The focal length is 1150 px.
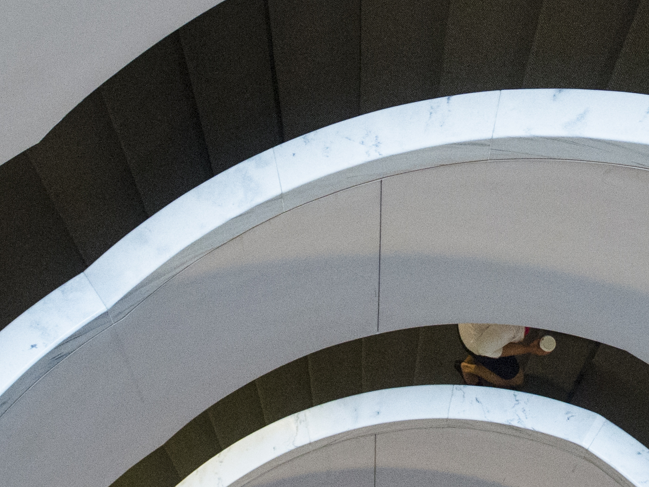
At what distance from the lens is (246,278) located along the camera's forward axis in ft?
22.5

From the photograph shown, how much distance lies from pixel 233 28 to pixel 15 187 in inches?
59.7

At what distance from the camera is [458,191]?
21.6ft

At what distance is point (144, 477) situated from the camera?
9.80 meters

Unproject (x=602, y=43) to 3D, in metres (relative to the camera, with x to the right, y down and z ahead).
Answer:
(1.48, -1.06, 6.19)

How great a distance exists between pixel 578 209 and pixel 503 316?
1542 millimetres

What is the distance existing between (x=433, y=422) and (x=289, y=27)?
4.24 meters

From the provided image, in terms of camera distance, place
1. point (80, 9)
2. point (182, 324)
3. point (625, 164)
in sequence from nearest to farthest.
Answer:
point (80, 9) → point (625, 164) → point (182, 324)

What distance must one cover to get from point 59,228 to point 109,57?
182 cm

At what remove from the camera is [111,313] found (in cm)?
626

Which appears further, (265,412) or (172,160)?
(265,412)

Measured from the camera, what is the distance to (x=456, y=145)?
19.4ft

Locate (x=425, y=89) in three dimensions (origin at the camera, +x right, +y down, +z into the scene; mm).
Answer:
(579, -877, 6646)

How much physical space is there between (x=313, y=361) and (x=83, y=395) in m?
3.10

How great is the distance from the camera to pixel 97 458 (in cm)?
770

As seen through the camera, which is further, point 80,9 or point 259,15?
point 259,15

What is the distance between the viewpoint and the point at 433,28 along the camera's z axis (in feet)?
20.6

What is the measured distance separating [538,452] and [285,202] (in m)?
4.65

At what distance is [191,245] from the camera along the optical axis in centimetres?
614

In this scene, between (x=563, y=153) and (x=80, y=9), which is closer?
(x=80, y=9)

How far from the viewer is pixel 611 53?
20.5 feet

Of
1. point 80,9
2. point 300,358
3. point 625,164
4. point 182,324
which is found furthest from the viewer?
point 300,358

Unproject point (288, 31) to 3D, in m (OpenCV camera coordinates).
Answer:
(-0.19, -1.13, 6.22)
